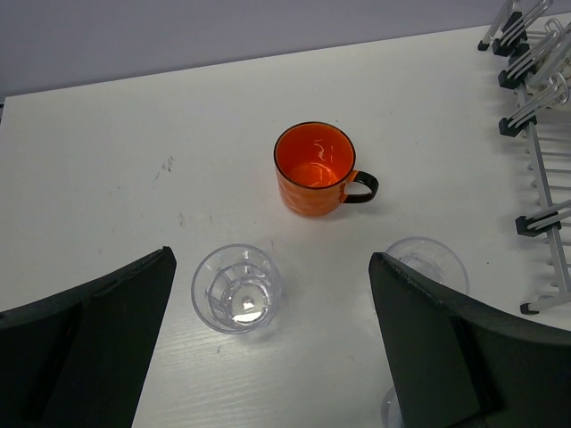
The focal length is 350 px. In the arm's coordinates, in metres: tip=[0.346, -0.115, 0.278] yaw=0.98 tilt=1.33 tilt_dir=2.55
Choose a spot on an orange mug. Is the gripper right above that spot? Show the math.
Orange mug: pixel (314, 152)
Spot straight below the gripper: (281, 335)
Error right in the picture ≈ 0.038 m
Error up in the picture ≈ 0.212 m
Picture right, in the arm's axes = (cos(yaw), sin(yaw)) = (cos(0.98), sin(0.98)) = (0.557, 0.830)
Picture up, in the arm's axes = (-sin(yaw), cos(yaw)) = (-0.830, 0.557)
Move = error right × picture right + error up × picture up = 0.038 × (0.557, 0.830) + 0.212 × (-0.830, 0.557) = (-0.155, 0.150) m
New position = tip + move = (0.346, -0.115) + (-0.155, 0.150) = (0.191, 0.035) m
Length of the move = √((-0.155)² + 0.150²) = 0.216 m
Lined up (within 0.02 m)? 0.216 ≥ 0.02, so no
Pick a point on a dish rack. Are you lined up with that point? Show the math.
Dish rack: pixel (538, 53)
Spot straight below the gripper: (281, 335)
Error right in the picture ≈ 0.298 m
Error up in the picture ≈ 0.302 m
Picture right, in the arm's axes = (cos(yaw), sin(yaw)) = (cos(0.98), sin(0.98)) = (0.557, 0.830)
Picture up, in the arm's axes = (-sin(yaw), cos(yaw)) = (-0.830, 0.557)
Move = error right × picture right + error up × picture up = 0.298 × (0.557, 0.830) + 0.302 × (-0.830, 0.557) = (-0.085, 0.416) m
New position = tip + move = (0.346, -0.115) + (-0.085, 0.416) = (0.261, 0.301) m
Length of the move = √((-0.085)² + 0.416²) = 0.425 m
Lined up (within 0.02 m)? 0.425 ≥ 0.02, so no
